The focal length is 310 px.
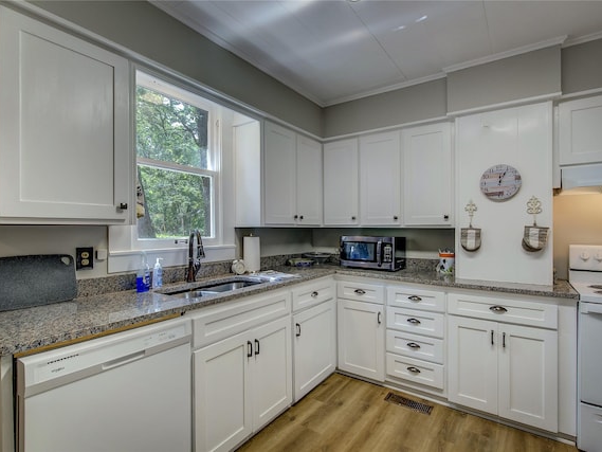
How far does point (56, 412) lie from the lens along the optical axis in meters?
1.10

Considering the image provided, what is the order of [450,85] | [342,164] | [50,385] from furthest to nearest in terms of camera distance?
[342,164] → [450,85] → [50,385]

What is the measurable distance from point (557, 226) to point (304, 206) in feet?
6.87

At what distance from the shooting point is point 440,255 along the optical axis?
8.87 feet

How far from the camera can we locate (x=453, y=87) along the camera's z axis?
2577 millimetres

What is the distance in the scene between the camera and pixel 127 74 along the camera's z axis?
5.51ft

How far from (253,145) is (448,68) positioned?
1739 millimetres

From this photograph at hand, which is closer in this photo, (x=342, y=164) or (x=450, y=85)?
(x=450, y=85)

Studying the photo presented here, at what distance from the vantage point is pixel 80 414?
3.81ft

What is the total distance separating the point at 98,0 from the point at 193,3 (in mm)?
495

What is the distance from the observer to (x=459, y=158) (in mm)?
2528

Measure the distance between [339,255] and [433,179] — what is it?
1.24 meters

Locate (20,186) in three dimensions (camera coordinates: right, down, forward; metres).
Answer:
(-1.18, -0.16, 1.31)

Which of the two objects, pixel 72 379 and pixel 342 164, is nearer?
pixel 72 379

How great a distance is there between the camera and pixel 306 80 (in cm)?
286

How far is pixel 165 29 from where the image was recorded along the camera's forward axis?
74.2 inches

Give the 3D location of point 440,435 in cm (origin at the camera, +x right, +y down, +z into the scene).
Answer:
(91, 136, 203)

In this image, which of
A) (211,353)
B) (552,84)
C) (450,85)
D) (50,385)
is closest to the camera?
(50,385)

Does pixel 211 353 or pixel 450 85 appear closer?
pixel 211 353

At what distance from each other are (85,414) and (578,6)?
129 inches

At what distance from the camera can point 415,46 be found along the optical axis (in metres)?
2.31

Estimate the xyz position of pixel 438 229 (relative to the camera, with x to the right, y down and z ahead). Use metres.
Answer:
(1.30, 0.03, 2.93)

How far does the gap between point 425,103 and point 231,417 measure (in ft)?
9.42
